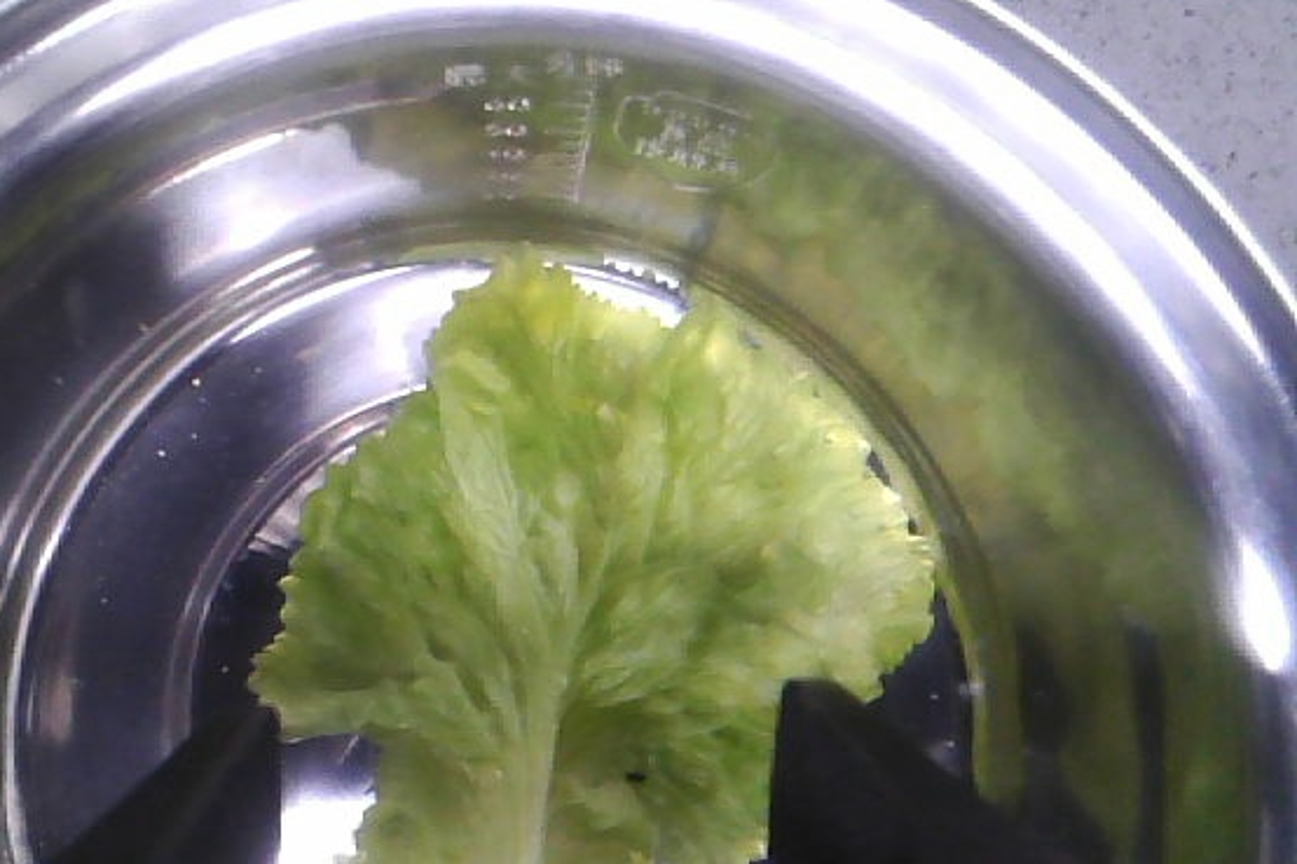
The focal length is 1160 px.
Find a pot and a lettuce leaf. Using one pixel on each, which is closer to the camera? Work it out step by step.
Pot: at (36, 317), depth ≈ 17.6 cm
Lettuce leaf: at (595, 553), depth ≈ 22.3 cm
Comparison: 17.6 < 22.3
Answer: pot
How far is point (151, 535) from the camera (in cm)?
23.4
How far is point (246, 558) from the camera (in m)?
0.239
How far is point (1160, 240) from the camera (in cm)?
17.2
